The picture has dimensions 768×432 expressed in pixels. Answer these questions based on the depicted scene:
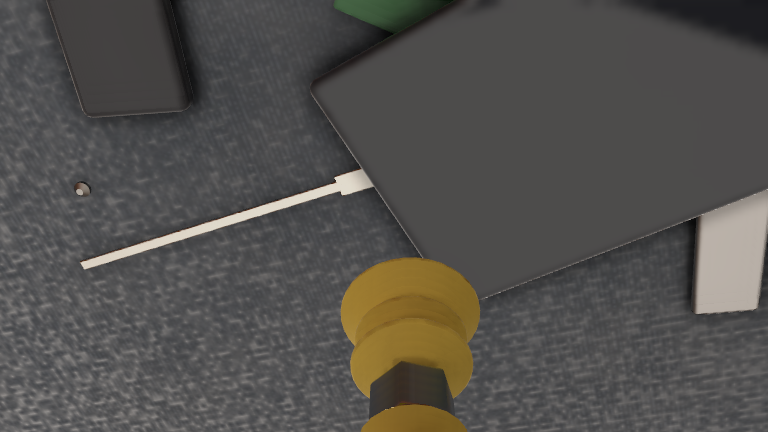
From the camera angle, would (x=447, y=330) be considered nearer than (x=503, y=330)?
Yes

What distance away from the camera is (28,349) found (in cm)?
35.0

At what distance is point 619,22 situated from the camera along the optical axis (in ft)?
0.75

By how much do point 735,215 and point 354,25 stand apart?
16.7cm

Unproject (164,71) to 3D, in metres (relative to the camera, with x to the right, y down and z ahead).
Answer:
(-0.082, -0.054, 0.258)

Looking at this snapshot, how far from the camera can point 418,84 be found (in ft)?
0.82

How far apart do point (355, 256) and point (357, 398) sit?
0.281ft

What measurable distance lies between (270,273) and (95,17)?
0.423ft

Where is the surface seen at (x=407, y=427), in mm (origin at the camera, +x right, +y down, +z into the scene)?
(3, 29, 94)

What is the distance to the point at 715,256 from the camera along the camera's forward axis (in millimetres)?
283

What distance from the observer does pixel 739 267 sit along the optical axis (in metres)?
0.28

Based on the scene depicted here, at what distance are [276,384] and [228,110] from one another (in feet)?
0.48

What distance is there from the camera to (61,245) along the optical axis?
1.037 feet

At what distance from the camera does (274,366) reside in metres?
0.34

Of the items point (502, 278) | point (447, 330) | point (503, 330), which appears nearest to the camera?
point (447, 330)

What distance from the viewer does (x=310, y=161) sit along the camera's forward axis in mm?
285

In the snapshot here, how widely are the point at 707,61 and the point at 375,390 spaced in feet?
0.61

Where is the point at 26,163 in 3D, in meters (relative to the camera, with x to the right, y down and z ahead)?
(-0.154, -0.023, 0.296)

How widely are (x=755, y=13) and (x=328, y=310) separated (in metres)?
0.21

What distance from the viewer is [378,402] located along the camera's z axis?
102mm

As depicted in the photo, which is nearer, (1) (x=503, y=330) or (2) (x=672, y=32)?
(2) (x=672, y=32)

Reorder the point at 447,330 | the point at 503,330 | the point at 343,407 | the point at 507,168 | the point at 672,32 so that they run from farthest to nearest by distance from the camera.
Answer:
the point at 343,407, the point at 503,330, the point at 507,168, the point at 672,32, the point at 447,330

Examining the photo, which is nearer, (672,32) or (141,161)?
(672,32)
